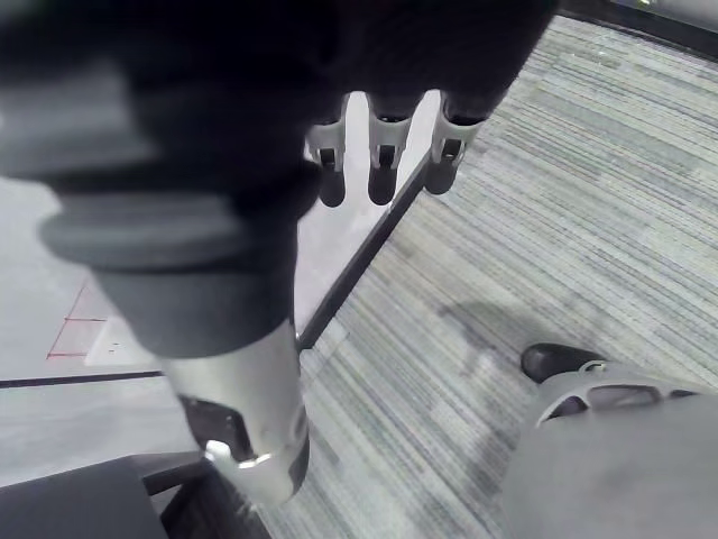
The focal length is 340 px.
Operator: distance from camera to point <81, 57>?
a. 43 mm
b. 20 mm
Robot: a
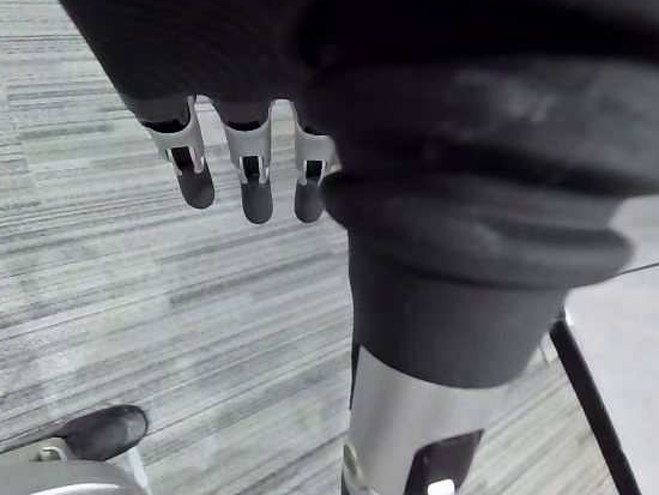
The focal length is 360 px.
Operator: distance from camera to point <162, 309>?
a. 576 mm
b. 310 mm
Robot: a
